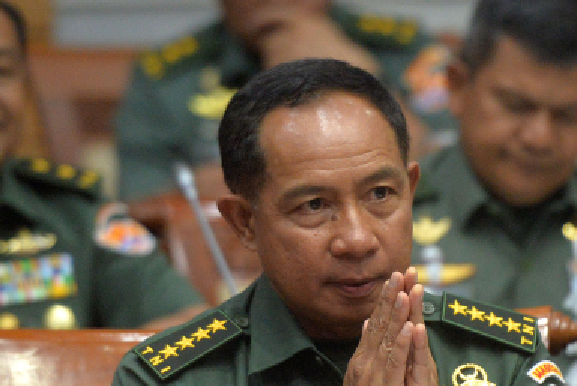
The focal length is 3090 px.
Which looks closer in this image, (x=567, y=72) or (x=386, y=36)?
(x=567, y=72)

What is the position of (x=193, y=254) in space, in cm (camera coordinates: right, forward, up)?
(-21, 687, -14)

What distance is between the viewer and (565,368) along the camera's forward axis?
229 inches

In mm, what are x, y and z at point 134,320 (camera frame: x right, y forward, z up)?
(-310, 6220, -257)

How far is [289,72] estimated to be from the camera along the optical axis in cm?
392

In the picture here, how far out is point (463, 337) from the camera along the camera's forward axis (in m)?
3.96

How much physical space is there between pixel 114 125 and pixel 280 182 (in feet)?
15.2

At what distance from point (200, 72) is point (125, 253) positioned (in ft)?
7.09

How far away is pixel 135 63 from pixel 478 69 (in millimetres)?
2261

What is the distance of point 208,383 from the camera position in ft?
12.9

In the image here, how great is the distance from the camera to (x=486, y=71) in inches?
252

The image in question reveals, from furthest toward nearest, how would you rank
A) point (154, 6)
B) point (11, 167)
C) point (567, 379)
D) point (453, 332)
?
point (154, 6) → point (11, 167) → point (567, 379) → point (453, 332)

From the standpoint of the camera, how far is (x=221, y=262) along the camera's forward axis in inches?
219

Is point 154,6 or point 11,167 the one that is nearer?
point 11,167

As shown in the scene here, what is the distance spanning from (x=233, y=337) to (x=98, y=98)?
5070 millimetres

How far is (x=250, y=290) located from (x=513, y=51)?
2245 mm

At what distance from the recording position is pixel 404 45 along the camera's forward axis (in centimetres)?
853

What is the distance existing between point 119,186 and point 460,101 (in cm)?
168

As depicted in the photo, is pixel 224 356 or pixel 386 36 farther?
pixel 386 36

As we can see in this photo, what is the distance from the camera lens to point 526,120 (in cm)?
634

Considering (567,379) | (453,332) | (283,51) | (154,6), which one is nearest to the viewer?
(453,332)

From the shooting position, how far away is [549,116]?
6283 mm

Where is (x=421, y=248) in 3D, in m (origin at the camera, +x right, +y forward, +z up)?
(0.28, 6.55, -0.12)
